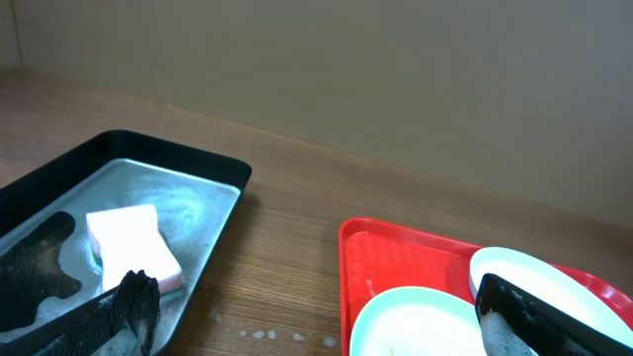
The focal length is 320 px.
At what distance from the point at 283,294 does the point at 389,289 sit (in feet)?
0.381

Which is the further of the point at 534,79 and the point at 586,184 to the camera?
the point at 586,184

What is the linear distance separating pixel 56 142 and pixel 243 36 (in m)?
0.313

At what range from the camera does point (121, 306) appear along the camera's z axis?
7.8 cm

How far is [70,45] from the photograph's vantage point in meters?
0.551

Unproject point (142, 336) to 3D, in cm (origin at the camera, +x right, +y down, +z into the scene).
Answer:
(-4.8, 4.3, 8.7)

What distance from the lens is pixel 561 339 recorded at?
0.065m

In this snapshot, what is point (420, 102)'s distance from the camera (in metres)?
0.581

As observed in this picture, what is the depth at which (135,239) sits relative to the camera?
266mm

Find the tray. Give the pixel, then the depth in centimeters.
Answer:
(396,259), 38.7 centimeters

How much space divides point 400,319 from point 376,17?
0.449 meters

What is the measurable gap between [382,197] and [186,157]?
0.296m

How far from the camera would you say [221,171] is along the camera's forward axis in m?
0.406

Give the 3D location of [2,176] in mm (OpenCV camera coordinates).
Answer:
(-328, -3, 331)

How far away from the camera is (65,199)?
32.6 cm

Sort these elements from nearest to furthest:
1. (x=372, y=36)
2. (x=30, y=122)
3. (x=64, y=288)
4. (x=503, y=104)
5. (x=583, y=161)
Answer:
1. (x=64, y=288)
2. (x=30, y=122)
3. (x=372, y=36)
4. (x=503, y=104)
5. (x=583, y=161)

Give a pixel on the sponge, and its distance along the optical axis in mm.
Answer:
(132,242), 262 mm

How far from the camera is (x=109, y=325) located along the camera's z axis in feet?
0.242

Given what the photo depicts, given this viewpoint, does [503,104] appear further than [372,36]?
Yes
